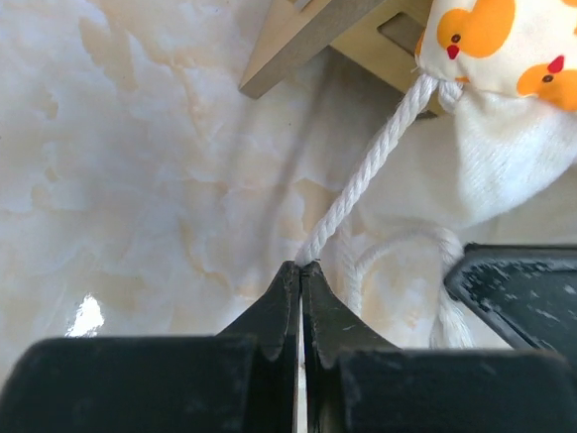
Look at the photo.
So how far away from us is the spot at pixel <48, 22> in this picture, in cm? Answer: 14.3 centimetres
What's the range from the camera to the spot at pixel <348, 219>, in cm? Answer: 19.3 centimetres
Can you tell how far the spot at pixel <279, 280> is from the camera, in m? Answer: 0.120 metres
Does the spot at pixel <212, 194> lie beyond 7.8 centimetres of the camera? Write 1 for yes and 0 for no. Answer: 1
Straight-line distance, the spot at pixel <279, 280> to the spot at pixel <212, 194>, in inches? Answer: 2.5 inches
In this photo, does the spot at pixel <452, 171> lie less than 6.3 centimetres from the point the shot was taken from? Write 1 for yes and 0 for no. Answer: 0
